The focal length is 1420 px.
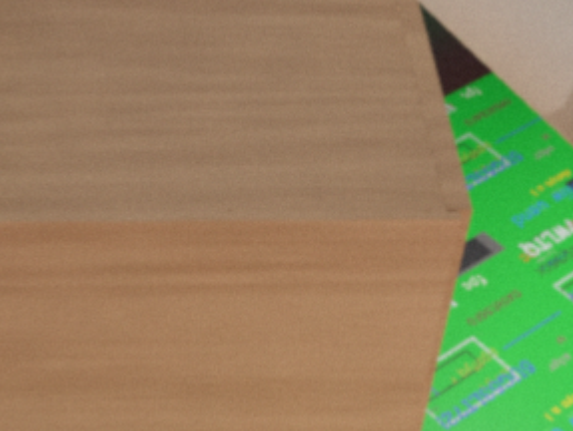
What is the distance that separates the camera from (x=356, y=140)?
435 mm

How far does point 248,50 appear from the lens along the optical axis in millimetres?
464

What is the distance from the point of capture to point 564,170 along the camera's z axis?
52.27 inches

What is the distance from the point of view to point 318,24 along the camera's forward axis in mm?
477

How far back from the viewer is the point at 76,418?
18.22 inches

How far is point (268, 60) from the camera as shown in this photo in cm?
46.1

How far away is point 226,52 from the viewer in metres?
0.462
